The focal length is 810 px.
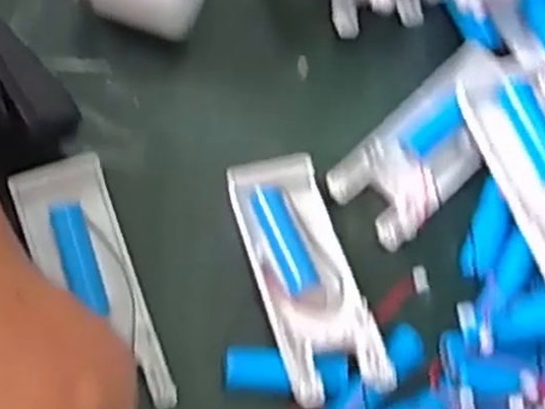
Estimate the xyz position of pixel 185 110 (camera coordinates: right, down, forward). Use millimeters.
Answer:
(-42, -45, 387)

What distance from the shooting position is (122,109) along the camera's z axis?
37.9 cm

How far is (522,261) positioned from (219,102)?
0.500 ft

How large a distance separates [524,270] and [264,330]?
11.2 centimetres

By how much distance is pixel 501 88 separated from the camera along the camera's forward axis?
0.382 m

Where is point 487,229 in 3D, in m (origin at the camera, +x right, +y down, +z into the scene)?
(0.093, 0.011, 0.372)

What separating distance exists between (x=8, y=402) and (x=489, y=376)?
0.631 feet

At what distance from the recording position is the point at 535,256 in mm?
354

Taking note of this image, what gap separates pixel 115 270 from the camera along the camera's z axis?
334 mm

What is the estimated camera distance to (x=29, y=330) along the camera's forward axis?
0.276m

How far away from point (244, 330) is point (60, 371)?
98mm

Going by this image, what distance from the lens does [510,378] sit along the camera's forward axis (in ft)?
1.121

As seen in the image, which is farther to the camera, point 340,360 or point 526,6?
point 526,6

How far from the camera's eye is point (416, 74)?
1.363 ft

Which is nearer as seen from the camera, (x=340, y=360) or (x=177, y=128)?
(x=340, y=360)

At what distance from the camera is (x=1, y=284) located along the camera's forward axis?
0.283 meters

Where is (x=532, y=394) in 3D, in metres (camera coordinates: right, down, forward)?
(0.101, 0.075, 0.335)

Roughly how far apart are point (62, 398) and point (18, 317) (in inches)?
1.34

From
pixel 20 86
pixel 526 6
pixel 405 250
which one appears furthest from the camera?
pixel 526 6

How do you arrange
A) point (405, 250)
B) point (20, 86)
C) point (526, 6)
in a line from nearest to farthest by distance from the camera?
point (20, 86)
point (405, 250)
point (526, 6)

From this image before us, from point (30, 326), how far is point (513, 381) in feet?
0.638

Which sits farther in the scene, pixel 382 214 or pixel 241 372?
pixel 382 214

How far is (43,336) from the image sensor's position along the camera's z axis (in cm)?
27.6
